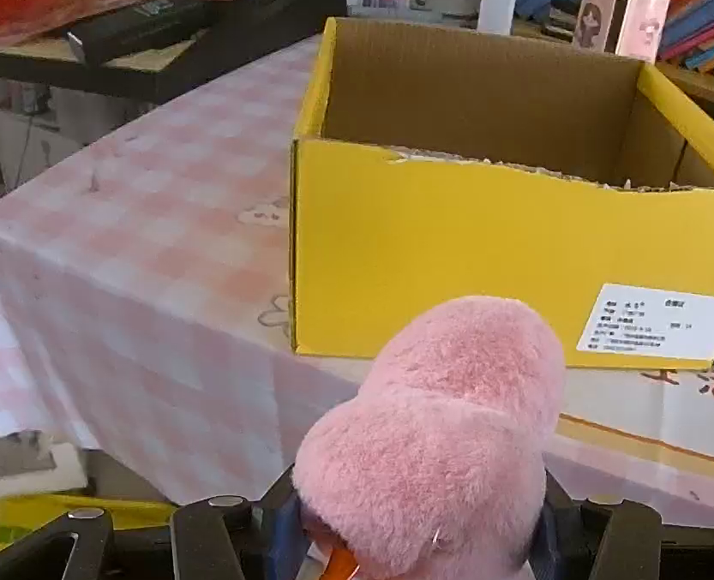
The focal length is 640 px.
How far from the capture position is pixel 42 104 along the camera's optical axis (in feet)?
4.019

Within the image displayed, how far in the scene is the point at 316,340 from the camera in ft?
1.013

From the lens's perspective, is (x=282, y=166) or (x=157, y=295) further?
(x=282, y=166)

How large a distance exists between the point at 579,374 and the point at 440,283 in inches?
3.74

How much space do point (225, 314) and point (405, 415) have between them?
0.785ft

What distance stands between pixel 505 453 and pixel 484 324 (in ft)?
0.117

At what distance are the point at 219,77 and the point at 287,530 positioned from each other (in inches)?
23.52

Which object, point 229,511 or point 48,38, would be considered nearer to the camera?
point 229,511

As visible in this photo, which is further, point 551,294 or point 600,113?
point 600,113

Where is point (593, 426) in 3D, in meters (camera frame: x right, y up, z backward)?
(0.113, -0.066, -0.289)

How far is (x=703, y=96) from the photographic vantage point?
0.679 m

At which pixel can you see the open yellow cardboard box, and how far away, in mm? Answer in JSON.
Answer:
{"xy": [505, 259], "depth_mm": 278}

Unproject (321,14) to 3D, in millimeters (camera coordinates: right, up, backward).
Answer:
(-53, 368, -799)

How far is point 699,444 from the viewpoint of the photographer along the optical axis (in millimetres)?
281

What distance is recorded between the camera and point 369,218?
0.266m

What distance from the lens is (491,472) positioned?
4.05 inches

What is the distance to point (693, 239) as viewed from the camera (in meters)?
0.268

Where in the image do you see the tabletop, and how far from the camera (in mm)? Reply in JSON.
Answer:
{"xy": [119, 242], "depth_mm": 386}

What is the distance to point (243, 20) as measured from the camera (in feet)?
2.288
